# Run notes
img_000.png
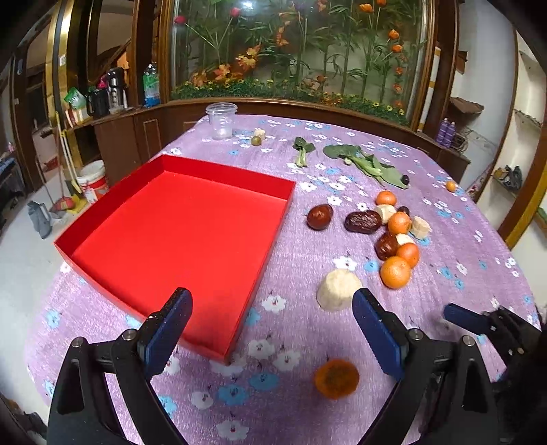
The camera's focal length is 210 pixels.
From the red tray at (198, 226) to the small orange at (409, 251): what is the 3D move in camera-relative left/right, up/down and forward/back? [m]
right by 0.249 m, down by 0.029 m and back by 0.037 m
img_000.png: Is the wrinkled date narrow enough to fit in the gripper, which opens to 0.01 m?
no
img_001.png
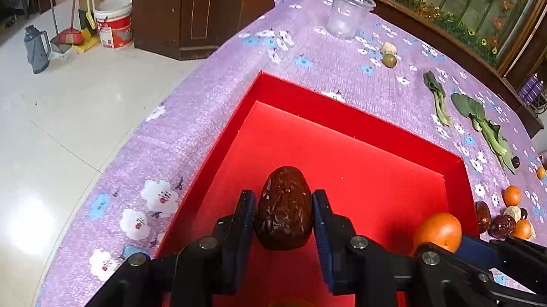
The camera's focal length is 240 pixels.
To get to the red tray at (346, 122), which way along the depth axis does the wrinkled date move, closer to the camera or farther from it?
farther
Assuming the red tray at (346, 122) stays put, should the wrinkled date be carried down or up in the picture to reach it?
up
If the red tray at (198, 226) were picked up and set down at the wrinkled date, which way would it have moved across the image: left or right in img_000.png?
right
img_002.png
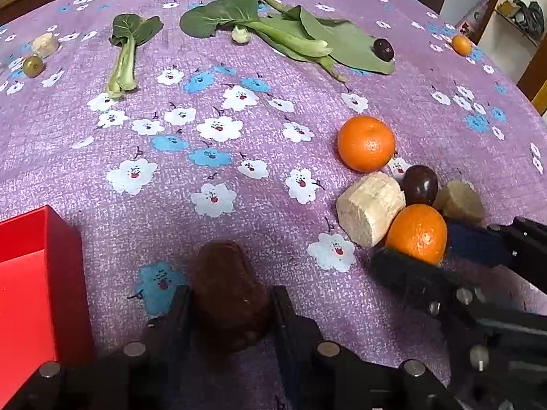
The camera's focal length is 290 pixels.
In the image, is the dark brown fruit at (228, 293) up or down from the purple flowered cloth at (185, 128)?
down
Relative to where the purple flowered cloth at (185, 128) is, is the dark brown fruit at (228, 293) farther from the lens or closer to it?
closer
